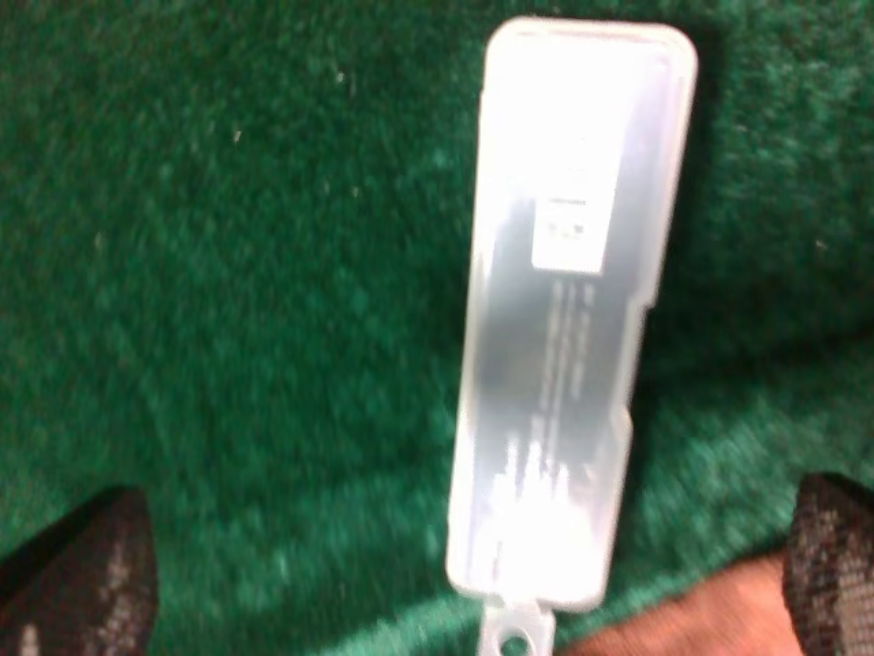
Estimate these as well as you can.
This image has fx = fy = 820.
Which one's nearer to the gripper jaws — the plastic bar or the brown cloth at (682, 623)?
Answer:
The plastic bar.
